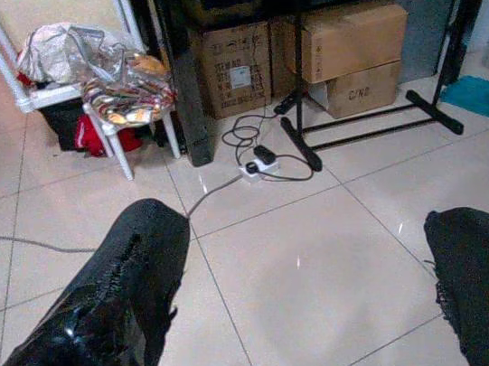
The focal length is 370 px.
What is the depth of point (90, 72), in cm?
112.7
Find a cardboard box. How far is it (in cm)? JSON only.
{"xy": [368, 89], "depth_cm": 153.6}
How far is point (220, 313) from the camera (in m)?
0.961
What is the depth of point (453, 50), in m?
1.607
